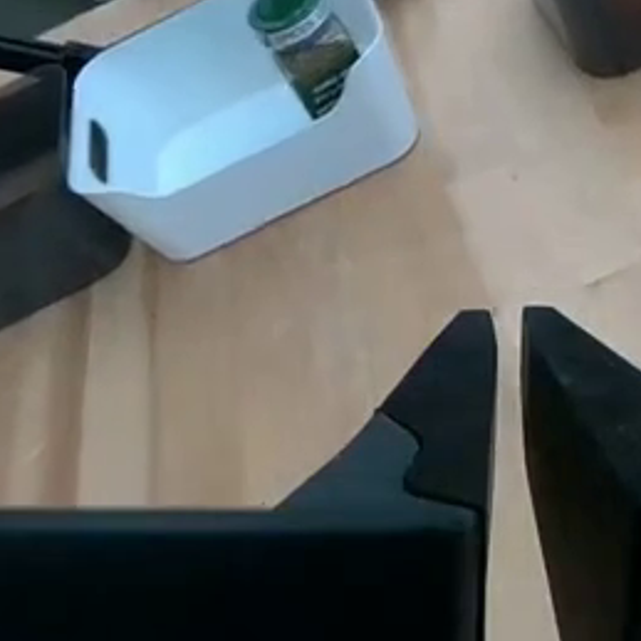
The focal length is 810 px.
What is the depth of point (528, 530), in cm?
32.0
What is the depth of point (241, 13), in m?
0.522
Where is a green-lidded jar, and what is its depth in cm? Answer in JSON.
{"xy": [293, 21], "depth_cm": 45.8}
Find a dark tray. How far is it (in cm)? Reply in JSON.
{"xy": [624, 23], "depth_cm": 42.8}
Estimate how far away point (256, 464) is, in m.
0.384
